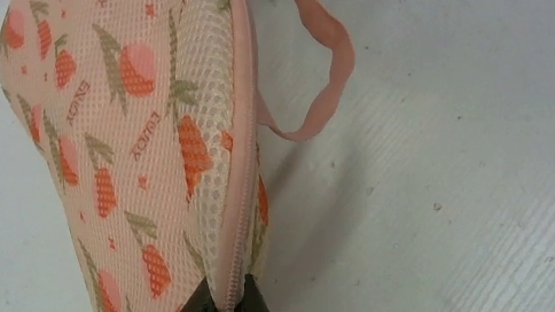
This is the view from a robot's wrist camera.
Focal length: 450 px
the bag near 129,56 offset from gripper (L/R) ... Left by 4.8 centimetres
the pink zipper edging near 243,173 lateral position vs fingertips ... Right by 0.3 centimetres
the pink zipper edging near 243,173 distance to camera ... 12.7 centimetres
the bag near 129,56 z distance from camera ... 18.9 centimetres
